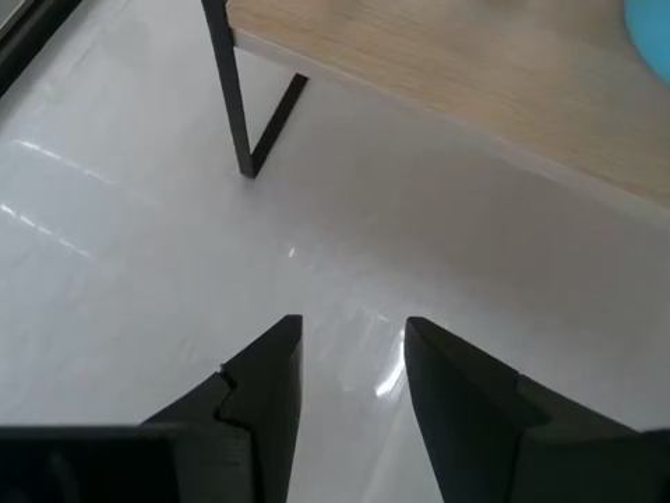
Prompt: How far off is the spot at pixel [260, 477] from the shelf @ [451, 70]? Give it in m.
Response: Roughly 0.180 m.

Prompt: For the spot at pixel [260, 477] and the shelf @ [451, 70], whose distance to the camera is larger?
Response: The shelf @ [451, 70].

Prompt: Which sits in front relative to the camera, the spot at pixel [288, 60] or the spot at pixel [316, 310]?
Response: The spot at pixel [288, 60].

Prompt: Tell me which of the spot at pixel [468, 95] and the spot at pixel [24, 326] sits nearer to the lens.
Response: The spot at pixel [468, 95].

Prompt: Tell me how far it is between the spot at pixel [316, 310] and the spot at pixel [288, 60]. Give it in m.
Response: Roughly 0.178 m.

